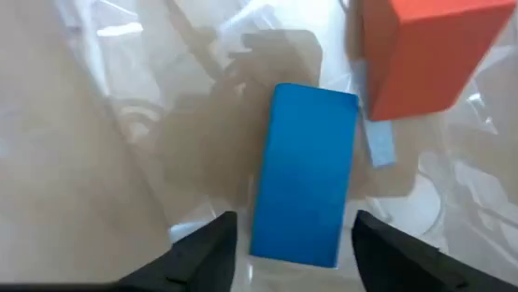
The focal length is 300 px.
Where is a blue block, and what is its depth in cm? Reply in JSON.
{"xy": [305, 175], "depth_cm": 9.8}
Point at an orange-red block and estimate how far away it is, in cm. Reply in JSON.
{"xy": [427, 51], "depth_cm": 7.9}
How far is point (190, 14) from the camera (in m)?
0.103
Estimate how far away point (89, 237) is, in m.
0.130
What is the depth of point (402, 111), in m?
0.100
